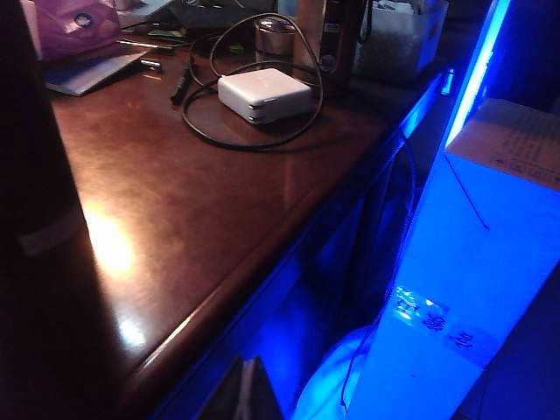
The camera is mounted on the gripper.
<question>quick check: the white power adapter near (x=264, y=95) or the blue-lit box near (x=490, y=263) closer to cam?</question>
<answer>The blue-lit box.</answer>
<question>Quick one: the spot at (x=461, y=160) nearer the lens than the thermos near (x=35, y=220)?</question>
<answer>No.</answer>
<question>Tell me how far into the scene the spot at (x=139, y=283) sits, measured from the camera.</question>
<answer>9.3 in.</answer>
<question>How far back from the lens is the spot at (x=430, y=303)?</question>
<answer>15.9 in.</answer>
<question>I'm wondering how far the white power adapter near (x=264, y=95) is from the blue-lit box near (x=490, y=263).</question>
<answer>10.4 in.</answer>
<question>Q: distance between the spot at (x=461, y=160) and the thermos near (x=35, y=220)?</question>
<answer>11.9 in.</answer>
